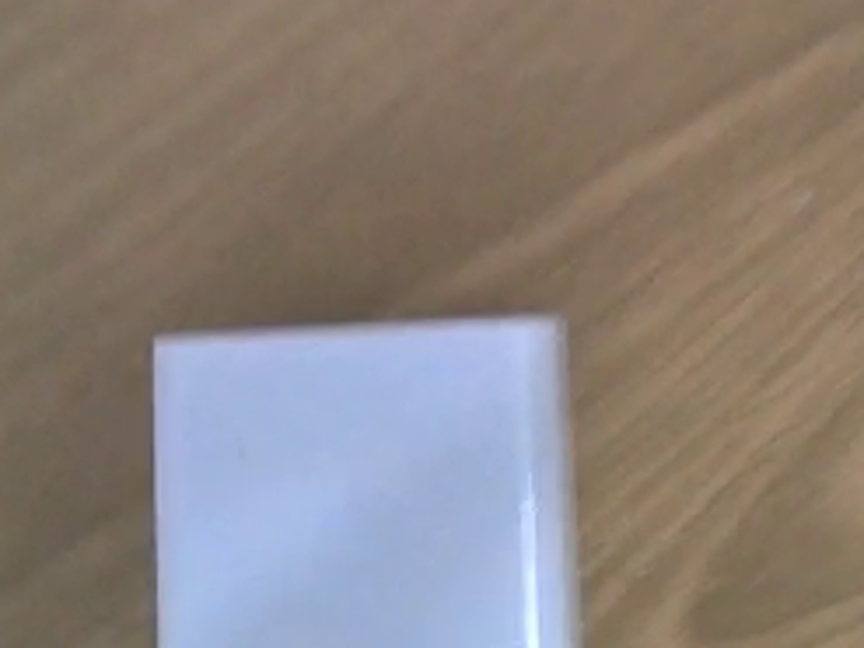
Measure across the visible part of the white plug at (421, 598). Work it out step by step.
True span ≈ 4.9 cm
Opposite edges: (159, 611), (578, 591)
Apparent span = √((578 - 159)² + (611 - 591)²) = 419 px
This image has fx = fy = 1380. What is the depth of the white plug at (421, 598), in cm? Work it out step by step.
Distance = focal length × true span / apparent span = 1380 × 4.9 / 419 = 16.1 cm
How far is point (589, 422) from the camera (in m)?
0.187
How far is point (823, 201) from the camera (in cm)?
18.8
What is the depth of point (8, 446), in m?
0.194
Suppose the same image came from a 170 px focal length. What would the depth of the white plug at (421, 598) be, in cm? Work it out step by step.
Distance = focal length × true span / apparent span = 170 × 4.9 / 419 = 2.0 cm
